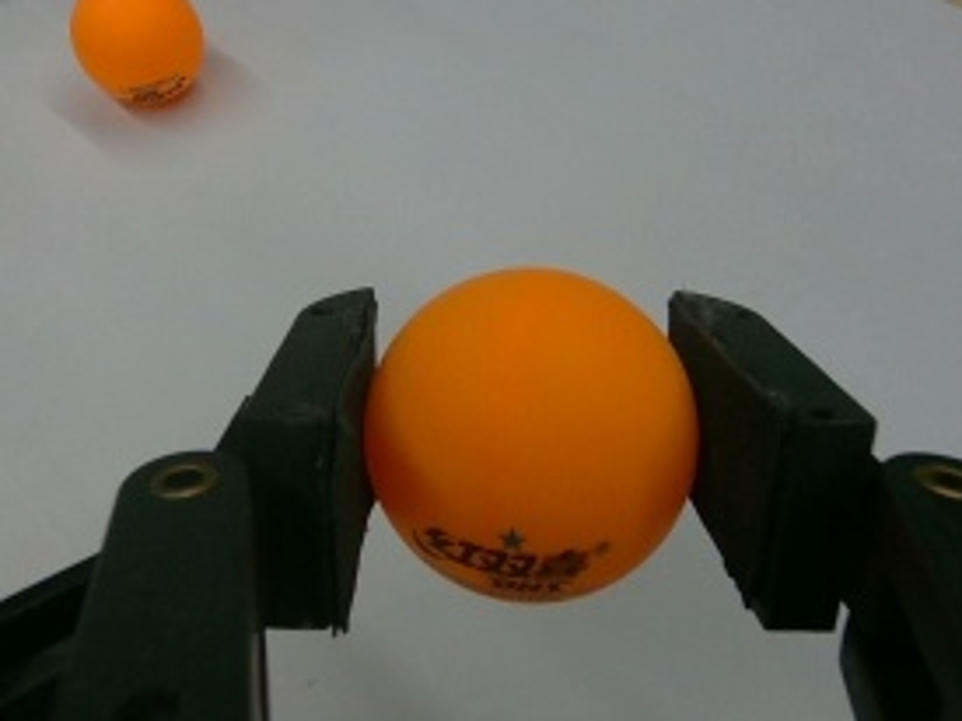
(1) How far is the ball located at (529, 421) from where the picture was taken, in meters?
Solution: Approximately 0.073 meters.
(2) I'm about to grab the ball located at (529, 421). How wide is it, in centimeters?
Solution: Approximately 3.6 centimeters.
